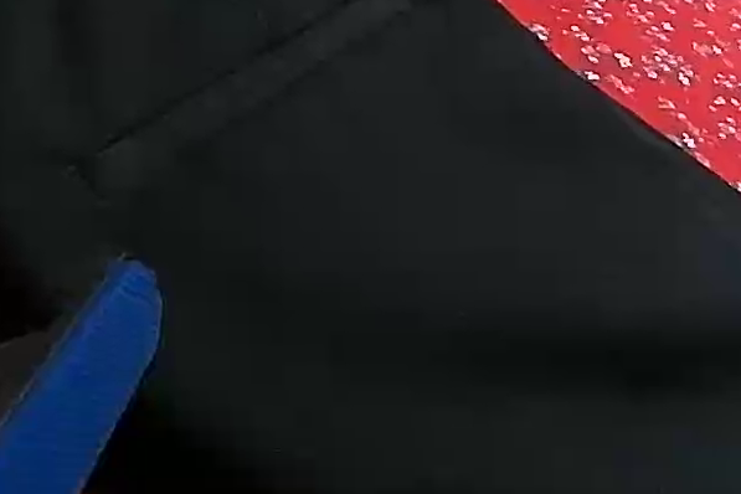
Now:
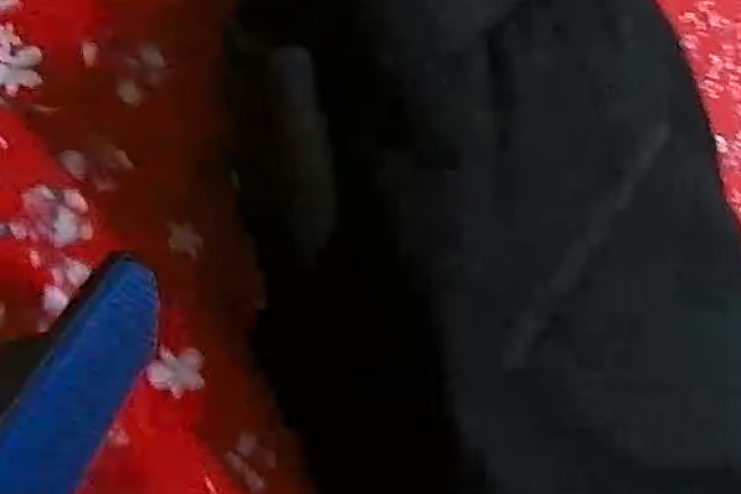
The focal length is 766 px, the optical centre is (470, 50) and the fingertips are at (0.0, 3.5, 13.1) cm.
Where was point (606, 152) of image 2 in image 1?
[262, 16]
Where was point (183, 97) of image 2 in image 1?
out of view
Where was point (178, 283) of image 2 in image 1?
out of view
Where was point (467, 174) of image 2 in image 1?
[9, 17]
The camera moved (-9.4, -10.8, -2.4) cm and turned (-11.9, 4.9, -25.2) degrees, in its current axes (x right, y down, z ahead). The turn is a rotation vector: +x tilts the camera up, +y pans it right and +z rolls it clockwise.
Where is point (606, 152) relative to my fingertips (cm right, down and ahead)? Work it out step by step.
Same point in image 1: (262, 16)
Lens distortion: small
Corrected for the turn = (262, 16) rotated by (11.9, -4.9, 25.2) degrees = (254, -253)
Parallax in y = -253 - 152 = -405 px
Pixels from centre = -253 - 50 = -303 px
Depth = (focal length * move down - pixels from centre * move ahead) / parallax = (766 * (-10.8) - (-303) * (-2.4)) / (-405) = (-8272.8 - 727.2) / (-405) = -9000 / (-405) = 22.2 cm
Right of the camera = (x - centre x) * depth / focal length = (606 - 470) * 22.2 / 766 = 3.9 cm
Down from the camera = (y - centre y) * depth / focal length = (152 - 50) * 22.2 / 766 = 3.0 cm
Offset = (right, down, depth) - fingertips = (3.9, 3.0, 22.2) - (0.0, 3.5, 13.1) = (3.9, -0.5, 9.1) cm
Would the fingertips close on that exact spot? no
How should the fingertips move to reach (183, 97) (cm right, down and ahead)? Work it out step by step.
Same point in image 1: out of view, so can't triangulate
Estimated depth ~ 15.3 cm
Right of the camera ~ -6.1 cm
Down from the camera ~ 1.0 cm
Offset = (right, down, depth) - fingertips = (-6.1, 1.0, 15.3) - (0.0, 3.5, 13.1) = (-6.1, -2.5, 2.2) cm
Would the fingertips close on that exact spot? no
